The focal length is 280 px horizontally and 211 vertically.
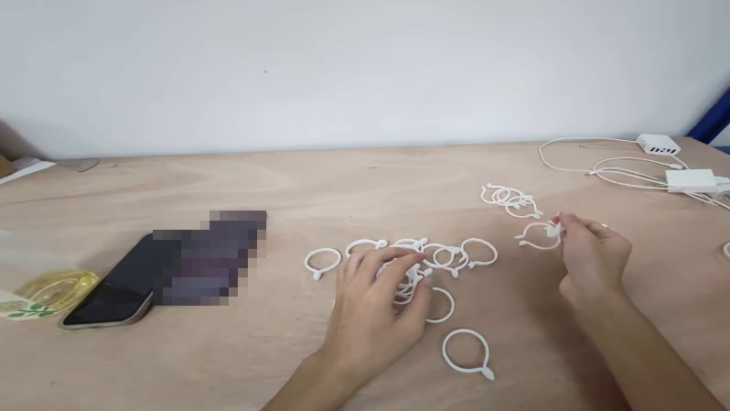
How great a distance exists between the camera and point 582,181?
1.460 feet

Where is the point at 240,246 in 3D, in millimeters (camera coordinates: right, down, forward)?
(-170, 71, 448)

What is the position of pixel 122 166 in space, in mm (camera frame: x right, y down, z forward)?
(-501, -118, 667)

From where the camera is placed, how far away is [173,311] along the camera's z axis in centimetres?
38.1

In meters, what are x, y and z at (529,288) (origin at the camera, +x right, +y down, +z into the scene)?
(0.188, 0.124, 0.320)

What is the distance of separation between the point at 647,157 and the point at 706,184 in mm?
143

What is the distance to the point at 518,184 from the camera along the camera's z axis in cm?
45.8

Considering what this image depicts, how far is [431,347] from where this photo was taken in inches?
11.67

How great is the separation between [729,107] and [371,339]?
0.879 metres

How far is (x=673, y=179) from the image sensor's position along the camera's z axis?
1.285 ft

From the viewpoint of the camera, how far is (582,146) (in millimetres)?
532

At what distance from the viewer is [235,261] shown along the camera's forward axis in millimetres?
449

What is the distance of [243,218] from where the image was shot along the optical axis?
0.445 meters

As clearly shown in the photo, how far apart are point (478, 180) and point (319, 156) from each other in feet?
1.141

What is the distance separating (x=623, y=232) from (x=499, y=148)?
0.308 metres

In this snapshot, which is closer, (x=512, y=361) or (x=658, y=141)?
(x=512, y=361)

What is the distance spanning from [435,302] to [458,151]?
39.9cm

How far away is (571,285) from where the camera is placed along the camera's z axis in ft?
0.845

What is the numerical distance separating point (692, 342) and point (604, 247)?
145mm
